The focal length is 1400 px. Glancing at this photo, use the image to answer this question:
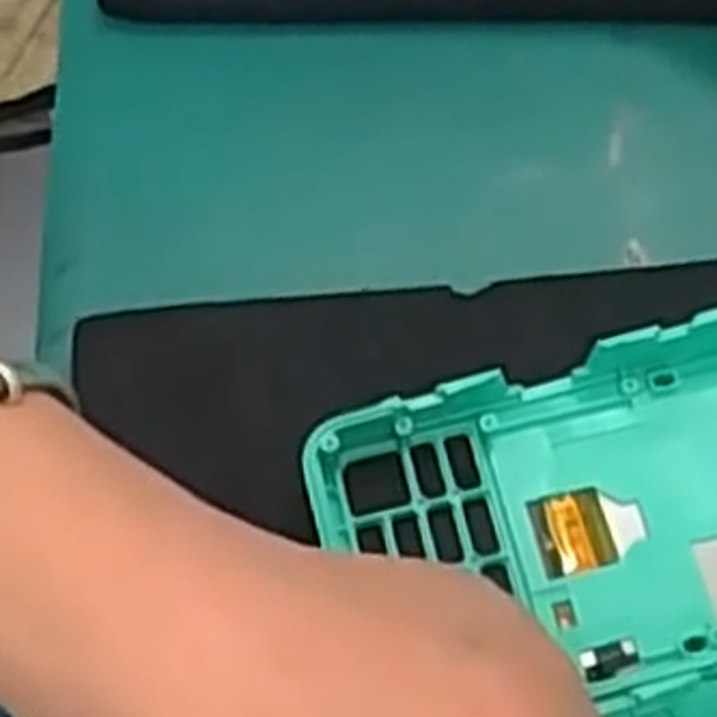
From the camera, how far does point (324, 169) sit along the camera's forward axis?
1.365ft

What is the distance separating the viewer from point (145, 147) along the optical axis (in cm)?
40.9

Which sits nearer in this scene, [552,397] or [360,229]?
[552,397]

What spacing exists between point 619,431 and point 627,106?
117mm

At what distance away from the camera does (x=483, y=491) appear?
329 mm

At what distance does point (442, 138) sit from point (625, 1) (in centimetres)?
6.7

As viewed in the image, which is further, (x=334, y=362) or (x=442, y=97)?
(x=442, y=97)

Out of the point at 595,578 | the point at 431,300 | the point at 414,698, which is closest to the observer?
the point at 414,698

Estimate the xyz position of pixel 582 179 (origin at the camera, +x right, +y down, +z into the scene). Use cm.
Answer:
(6.7, -5.3, 41.2)

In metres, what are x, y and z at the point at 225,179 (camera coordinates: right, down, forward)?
(-0.040, -0.053, 0.416)

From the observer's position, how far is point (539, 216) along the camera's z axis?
0.418 meters

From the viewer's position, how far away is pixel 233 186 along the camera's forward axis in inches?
16.40

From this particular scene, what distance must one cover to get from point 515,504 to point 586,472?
1.9cm

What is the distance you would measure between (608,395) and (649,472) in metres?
0.021

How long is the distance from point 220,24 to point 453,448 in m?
0.143

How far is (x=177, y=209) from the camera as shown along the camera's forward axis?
417 mm

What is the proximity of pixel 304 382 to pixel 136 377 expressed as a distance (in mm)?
42

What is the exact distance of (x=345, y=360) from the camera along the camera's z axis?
14.26 inches

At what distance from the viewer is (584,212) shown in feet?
1.361

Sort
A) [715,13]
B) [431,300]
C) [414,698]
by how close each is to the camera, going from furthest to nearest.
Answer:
[715,13] > [431,300] > [414,698]

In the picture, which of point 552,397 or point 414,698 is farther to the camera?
point 552,397

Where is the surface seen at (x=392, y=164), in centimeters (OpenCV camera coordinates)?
(1.0, -5.8, 41.6)

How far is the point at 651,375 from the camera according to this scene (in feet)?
1.100
